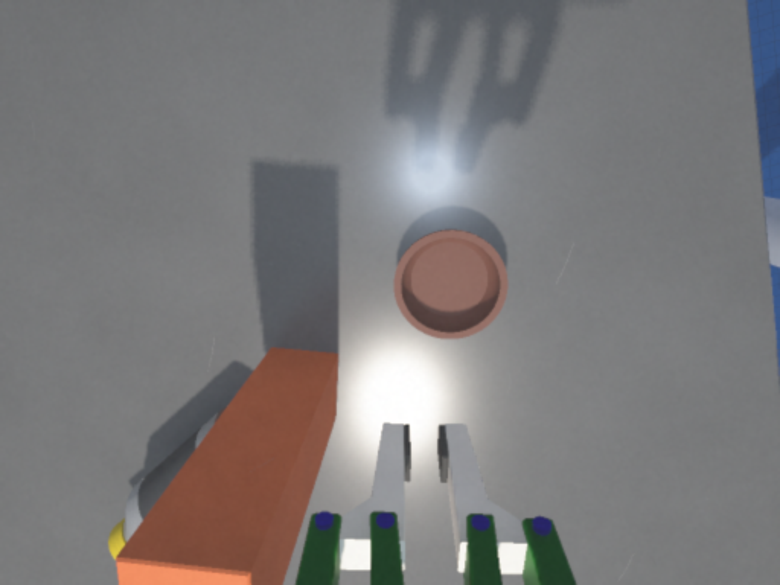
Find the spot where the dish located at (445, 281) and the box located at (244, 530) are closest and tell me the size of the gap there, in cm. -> 4.8 centimeters
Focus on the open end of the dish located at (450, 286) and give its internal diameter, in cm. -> 5.2 centimeters
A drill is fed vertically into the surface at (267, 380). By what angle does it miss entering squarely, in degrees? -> 90 degrees
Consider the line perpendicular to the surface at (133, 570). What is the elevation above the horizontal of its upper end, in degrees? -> 88 degrees
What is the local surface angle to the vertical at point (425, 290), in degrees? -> 90 degrees
